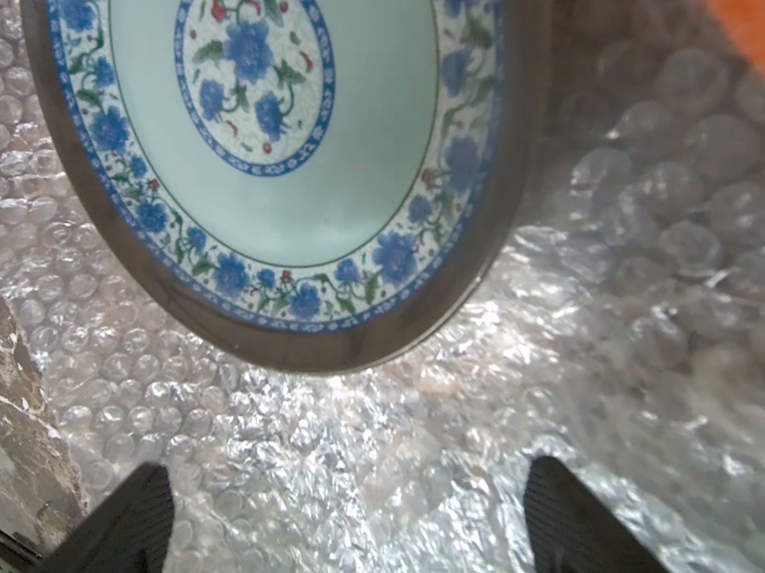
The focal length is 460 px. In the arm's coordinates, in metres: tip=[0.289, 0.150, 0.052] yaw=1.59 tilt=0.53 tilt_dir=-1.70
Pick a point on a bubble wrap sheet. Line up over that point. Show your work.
Bubble wrap sheet: at (732, 325)
Going straight down, the gripper lands at: (429, 359)
Offset right in the image ≈ 0.061 m
Offset up in the image ≈ 0.032 m
Image right, in the arm's axes = (cos(yaw), sin(yaw)) = (cos(1.59), sin(1.59)) = (-0.019, 1.000)
Image up, in the arm's axes = (-sin(yaw), cos(yaw)) = (-1.000, -0.019)
Move = offset right × image right + offset up × image up = 0.061 × (-0.019, 1.000) + 0.032 × (-1.000, -0.019) = (-0.033, 0.060) m
New position = tip + move = (0.289, 0.150) + (-0.033, 0.060) = (0.256, 0.210) m
Distance to move = √((-0.033)² + 0.060²) = 0.068 m
Lined up already (within 0.02 m)? 0.068 ≥ 0.02, so no
